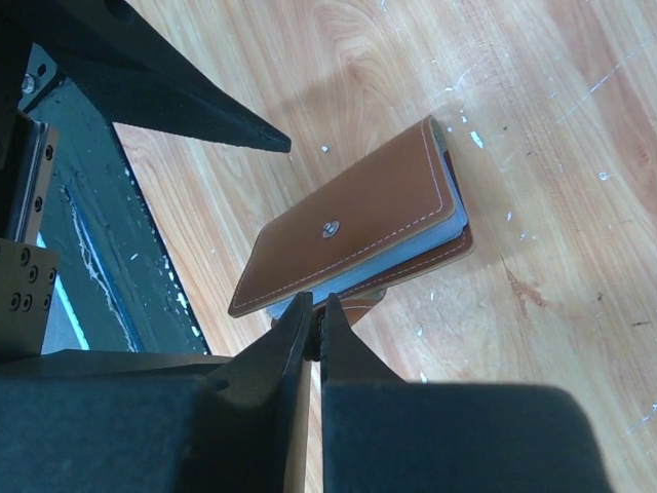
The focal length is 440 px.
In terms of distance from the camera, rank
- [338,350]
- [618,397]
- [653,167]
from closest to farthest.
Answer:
[338,350], [653,167], [618,397]

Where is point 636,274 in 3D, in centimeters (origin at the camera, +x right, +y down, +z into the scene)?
(12.9, 1.2, 18.2)

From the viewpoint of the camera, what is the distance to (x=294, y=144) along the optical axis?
0.245m

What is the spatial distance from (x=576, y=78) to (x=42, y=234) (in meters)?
0.385

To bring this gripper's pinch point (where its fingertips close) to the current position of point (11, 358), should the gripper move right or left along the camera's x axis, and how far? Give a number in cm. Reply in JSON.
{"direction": "left", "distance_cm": 10.2}

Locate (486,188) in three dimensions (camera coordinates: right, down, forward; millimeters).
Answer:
(73, -27, 203)

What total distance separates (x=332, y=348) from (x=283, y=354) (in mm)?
10

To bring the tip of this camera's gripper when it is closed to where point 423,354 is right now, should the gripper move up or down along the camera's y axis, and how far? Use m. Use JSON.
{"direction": "down", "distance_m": 0.038}

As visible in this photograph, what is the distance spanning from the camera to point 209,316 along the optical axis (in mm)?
297

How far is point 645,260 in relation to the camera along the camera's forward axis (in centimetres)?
17.9

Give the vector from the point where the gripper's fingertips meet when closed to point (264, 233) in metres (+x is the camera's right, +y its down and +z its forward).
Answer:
(-0.030, -0.025, 0.080)

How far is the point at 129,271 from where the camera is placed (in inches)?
12.77

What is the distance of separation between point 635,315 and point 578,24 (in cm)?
12.4

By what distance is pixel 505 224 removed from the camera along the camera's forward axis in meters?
0.202

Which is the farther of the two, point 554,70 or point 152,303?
point 152,303

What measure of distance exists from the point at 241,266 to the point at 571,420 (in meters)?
0.256

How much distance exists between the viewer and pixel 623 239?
182mm

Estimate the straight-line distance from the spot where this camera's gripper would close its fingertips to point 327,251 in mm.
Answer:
27

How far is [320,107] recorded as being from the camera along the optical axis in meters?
0.234

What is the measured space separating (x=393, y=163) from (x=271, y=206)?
0.097 m

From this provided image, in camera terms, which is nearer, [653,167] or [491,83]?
[653,167]

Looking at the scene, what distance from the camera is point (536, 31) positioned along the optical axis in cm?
18.3

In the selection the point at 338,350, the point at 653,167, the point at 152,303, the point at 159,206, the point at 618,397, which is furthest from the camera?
the point at 152,303

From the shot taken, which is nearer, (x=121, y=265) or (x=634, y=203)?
(x=634, y=203)

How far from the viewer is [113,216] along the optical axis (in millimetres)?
322

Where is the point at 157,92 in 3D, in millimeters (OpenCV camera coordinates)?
(-57, -51, 148)

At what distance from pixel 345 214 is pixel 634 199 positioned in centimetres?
11.9
